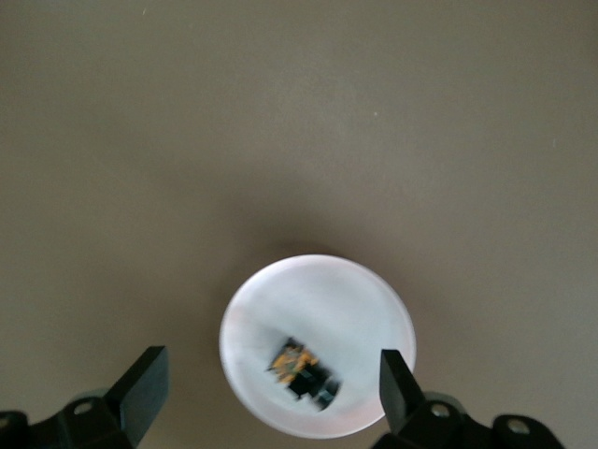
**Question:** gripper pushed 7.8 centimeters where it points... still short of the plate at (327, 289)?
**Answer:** yep

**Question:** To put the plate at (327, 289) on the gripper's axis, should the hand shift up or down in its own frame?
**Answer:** down

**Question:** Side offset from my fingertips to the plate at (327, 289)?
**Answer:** right by 3.8 centimeters

